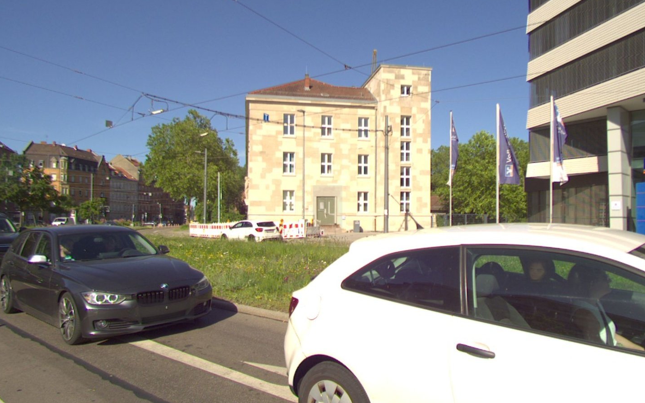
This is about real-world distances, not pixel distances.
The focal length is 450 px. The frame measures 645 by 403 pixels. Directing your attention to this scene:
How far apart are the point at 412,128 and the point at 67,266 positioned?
39753mm

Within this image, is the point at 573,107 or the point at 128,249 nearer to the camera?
the point at 128,249

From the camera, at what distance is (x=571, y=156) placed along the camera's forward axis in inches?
1281

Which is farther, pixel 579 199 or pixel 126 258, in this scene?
pixel 579 199

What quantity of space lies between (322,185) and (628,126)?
79.2ft

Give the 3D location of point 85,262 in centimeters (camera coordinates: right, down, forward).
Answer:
(-314, 79, 596)

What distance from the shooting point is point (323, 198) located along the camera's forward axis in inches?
1692

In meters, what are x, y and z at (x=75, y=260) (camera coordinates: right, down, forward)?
(-3.82, 0.88, 6.95)

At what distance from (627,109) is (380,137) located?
1940 cm

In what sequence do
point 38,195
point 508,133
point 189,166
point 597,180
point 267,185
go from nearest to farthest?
point 508,133 → point 597,180 → point 267,185 → point 189,166 → point 38,195

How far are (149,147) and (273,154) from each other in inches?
1186

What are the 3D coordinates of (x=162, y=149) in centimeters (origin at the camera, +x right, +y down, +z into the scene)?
(-2292, -715, 6467)

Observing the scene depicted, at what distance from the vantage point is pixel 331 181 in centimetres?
4285

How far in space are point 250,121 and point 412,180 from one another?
16.1m

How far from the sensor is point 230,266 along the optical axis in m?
11.3

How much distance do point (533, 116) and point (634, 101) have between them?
7.78 m

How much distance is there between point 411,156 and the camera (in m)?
42.8

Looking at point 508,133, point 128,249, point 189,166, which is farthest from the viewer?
point 189,166

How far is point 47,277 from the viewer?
19.2ft

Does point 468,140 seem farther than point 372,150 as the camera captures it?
Yes

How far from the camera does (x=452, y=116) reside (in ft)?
81.2

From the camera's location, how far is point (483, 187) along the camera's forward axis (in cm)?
6514

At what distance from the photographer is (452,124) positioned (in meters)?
24.7
